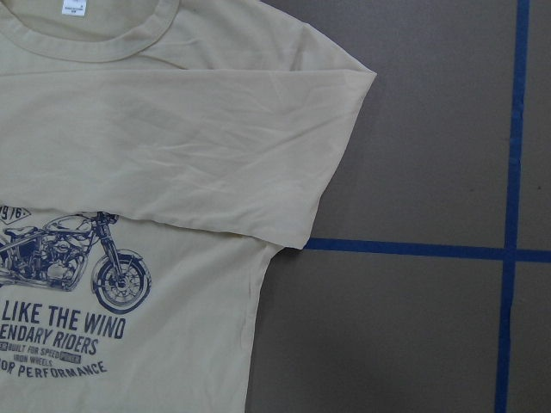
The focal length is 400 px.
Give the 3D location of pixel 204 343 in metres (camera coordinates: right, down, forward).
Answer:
(-0.060, 0.115, 0.330)

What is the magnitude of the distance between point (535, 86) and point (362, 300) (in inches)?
9.06

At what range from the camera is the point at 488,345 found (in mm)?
329

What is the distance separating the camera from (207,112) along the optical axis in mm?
339

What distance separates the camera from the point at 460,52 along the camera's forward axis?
0.334 metres

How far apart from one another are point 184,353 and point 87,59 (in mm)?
268

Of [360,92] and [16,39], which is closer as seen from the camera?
[360,92]

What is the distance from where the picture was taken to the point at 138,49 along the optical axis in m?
0.347

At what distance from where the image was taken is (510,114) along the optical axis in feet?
1.088

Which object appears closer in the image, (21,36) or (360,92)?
(360,92)

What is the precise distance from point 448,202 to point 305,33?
0.614 feet

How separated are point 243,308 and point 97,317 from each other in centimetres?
12.6

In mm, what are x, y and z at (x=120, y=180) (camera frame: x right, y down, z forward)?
(-134, -21, 340)

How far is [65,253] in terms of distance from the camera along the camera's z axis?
0.342 metres

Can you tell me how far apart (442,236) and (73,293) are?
1.040ft

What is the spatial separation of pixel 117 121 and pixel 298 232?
18.3cm

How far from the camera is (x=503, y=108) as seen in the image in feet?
1.089

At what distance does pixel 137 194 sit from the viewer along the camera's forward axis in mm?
338

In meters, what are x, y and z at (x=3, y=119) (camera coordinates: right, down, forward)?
(-0.241, -0.076, 0.350)

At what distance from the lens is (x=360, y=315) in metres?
0.334
